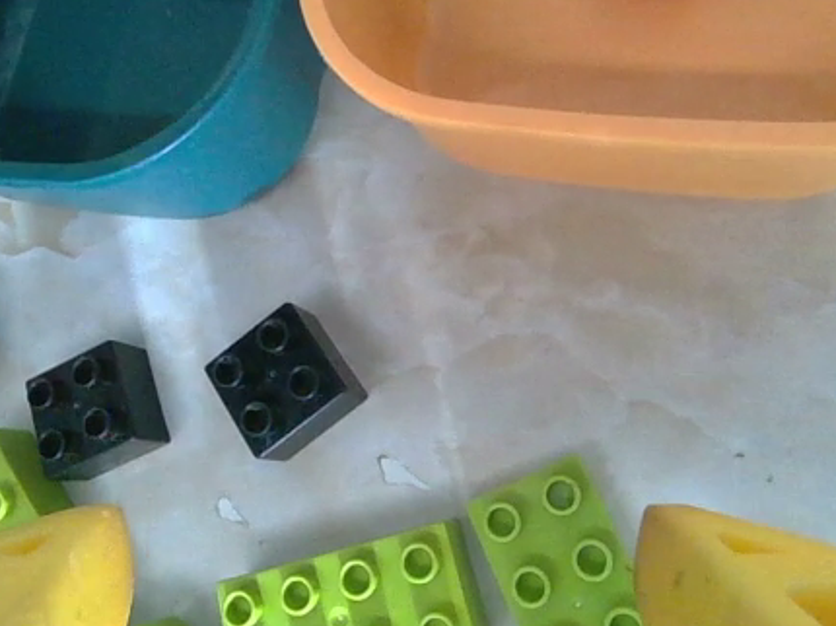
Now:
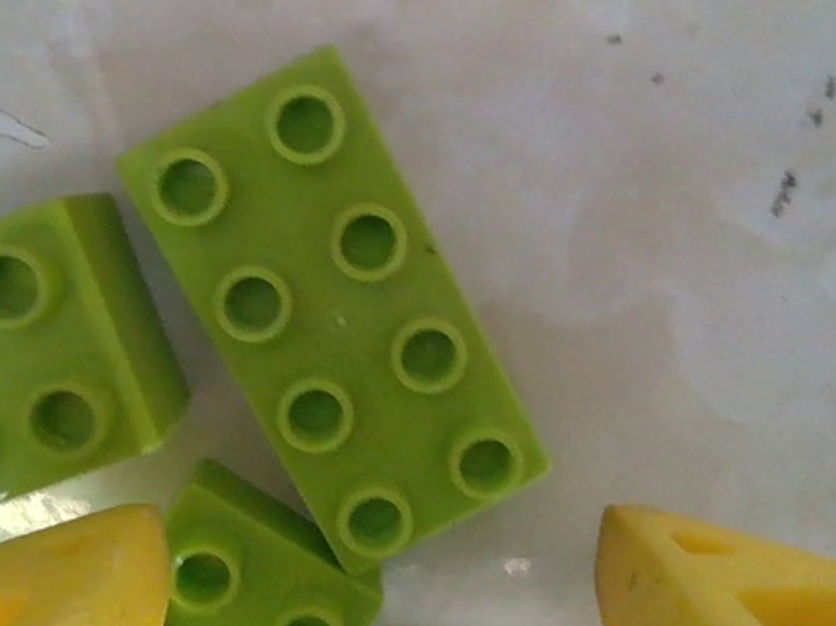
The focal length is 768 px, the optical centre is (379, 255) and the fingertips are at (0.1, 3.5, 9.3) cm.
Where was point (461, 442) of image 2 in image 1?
out of view
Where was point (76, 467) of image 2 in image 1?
out of view
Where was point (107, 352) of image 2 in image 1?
[458, 602]
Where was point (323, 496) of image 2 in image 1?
out of view
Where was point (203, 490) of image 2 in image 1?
out of view
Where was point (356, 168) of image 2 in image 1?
[586, 519]
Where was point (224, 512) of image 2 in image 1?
out of view
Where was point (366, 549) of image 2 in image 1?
out of view
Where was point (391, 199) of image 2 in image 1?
[605, 538]
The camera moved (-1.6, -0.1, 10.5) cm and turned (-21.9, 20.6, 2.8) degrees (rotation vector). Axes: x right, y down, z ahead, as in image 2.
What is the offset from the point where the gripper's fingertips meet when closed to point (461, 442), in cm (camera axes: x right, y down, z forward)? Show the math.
Same point in image 1: out of view, so can't triangulate
Depth ≈ 9.5 cm
Right of the camera = (x - centre x) * depth / focal length = (461 - 379) * 9.5 / 768 = 1.0 cm
Down from the camera = (y - centre y) * depth / focal length = (442 - 255) * 9.5 / 768 = 2.3 cm
From the fingertips = (right, down, depth) - fingertips = (1.0, 2.3, 9.5) - (0.1, 3.5, 9.3) = (0.9, -1.2, 0.2) cm
If I closed now, would that point be between the fingertips? maybe
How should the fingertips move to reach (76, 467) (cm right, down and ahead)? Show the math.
Same point in image 1: out of view, so can't triangulate
Depth ≈ 8.8 cm
Right of the camera = (x - centre x) * depth / focal length = (76 - 379) * 8.8 / 768 = -3.5 cm
Down from the camera = (y - centre y) * depth / focal length = (467 - 255) * 8.8 / 768 = 2.4 cm
From the fingertips = (right, down, depth) - fingertips = (-3.5, 2.4, 8.8) - (0.1, 3.5, 9.3) = (-3.6, -1.1, -0.5) cm
If I closed now, would that point be between the fingertips? maybe
